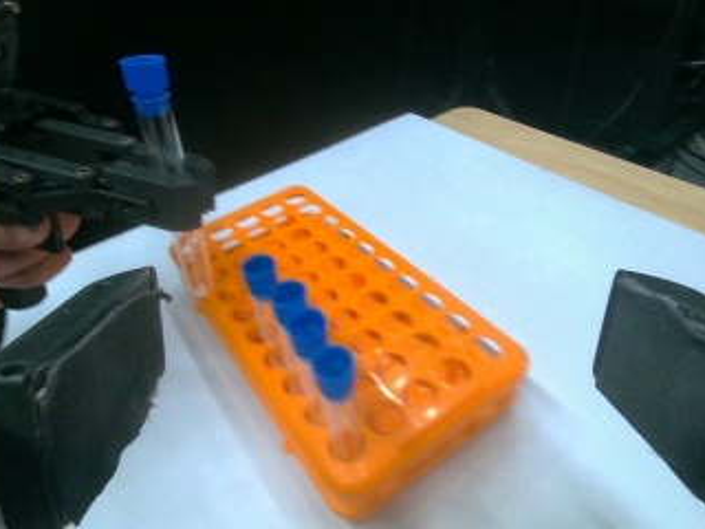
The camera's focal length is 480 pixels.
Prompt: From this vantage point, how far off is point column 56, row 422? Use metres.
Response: 0.058 metres

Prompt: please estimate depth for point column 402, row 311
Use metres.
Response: 0.285 metres

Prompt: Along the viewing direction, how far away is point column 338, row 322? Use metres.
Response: 0.286 metres

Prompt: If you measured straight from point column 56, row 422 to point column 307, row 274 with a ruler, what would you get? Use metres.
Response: 0.263 metres

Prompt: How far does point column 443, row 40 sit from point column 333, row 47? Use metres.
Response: 0.407 metres

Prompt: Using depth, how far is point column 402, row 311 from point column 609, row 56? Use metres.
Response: 1.343 metres

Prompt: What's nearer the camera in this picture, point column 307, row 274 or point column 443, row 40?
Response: Point column 307, row 274

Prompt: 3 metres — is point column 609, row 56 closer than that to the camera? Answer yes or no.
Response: Yes

